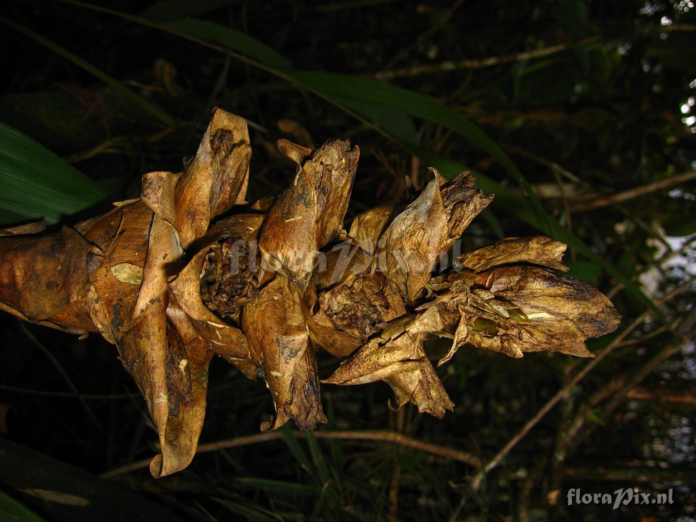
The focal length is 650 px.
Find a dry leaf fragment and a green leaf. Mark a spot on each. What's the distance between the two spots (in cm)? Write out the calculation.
Dry leaf fragment: at (283, 352), depth ≈ 17.8 cm
Green leaf: at (415, 109), depth ≈ 30.7 cm
Gap across the image ≈ 10.8 cm
Depth gap = 30.7 − 17.8 = 12.9 cm
Straight-line distance = √(gap across the image² + depth gap²) = √(10.8² + 12.9²) = 16.8 cm
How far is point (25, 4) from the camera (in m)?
0.357
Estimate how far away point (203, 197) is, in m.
0.193
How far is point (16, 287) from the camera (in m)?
0.194
